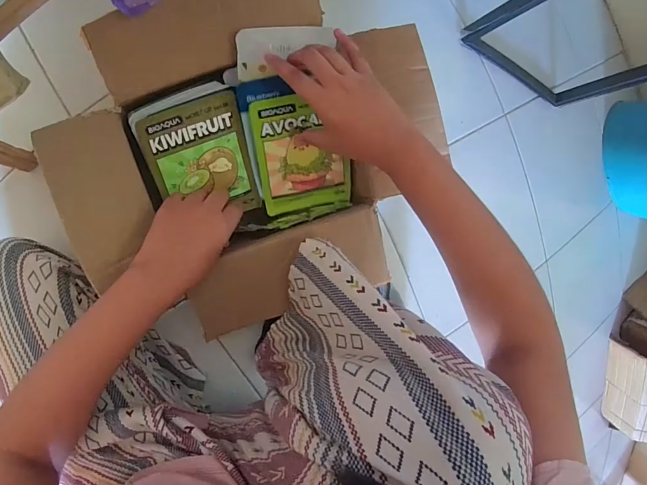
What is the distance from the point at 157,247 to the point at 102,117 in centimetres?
15.9

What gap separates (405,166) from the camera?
359mm

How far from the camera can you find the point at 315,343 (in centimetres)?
39.3

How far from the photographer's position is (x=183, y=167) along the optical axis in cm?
41.0

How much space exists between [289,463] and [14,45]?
0.623 metres

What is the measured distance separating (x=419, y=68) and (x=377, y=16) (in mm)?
189

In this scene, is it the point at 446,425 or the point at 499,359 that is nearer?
the point at 446,425

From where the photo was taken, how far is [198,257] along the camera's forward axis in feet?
1.149

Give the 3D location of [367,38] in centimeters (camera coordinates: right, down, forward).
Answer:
(5.6, -22.8, 39.4)

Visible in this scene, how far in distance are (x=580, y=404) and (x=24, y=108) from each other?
4.672 ft

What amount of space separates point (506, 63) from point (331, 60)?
42.5 cm

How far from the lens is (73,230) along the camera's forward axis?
0.318 metres

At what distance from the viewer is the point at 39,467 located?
21.3 cm

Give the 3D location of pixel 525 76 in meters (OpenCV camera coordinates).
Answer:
(0.384, -0.312, 0.612)

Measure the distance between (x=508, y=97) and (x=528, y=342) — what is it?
49.2 cm

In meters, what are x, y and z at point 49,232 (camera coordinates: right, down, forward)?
(-0.373, -0.024, 0.443)

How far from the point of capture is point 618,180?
75.0 centimetres

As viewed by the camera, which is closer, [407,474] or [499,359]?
[407,474]

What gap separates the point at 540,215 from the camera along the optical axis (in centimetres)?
67.7

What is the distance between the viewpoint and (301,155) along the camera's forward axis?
454 millimetres
